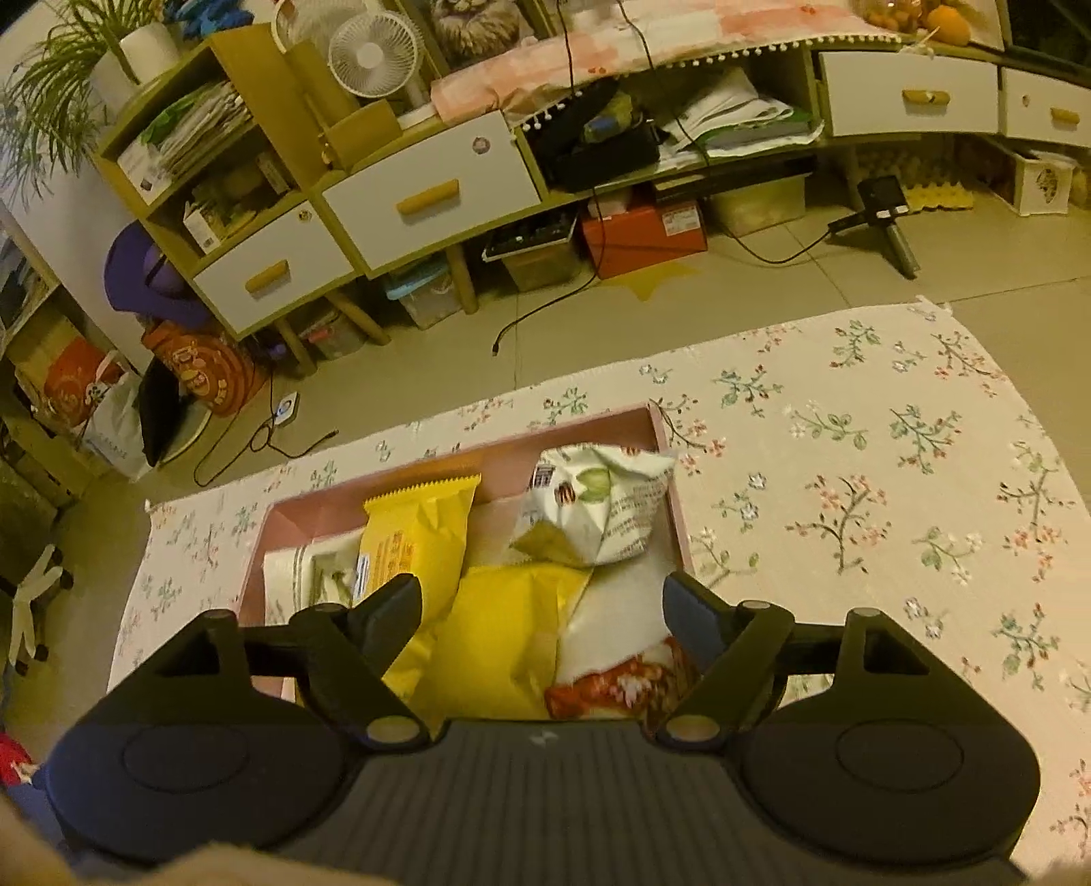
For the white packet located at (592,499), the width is 5.4 cm.
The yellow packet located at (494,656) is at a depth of 17.6 cm.
